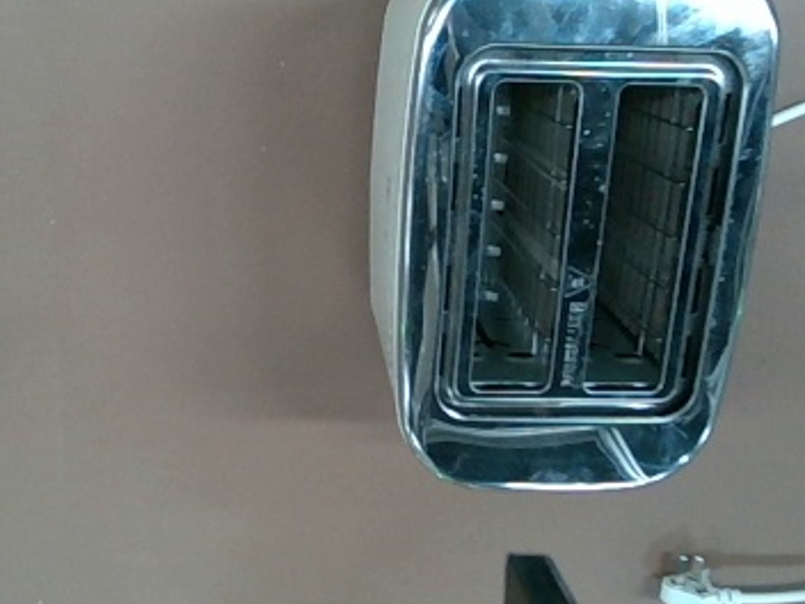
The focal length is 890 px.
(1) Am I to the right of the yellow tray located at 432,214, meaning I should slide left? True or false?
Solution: I can't spot any yellow tray.
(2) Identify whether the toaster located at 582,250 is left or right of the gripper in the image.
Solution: Right, as far as I can tell.
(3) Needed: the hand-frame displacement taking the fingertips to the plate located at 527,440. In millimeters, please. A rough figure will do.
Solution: I don't see any plate in this image.
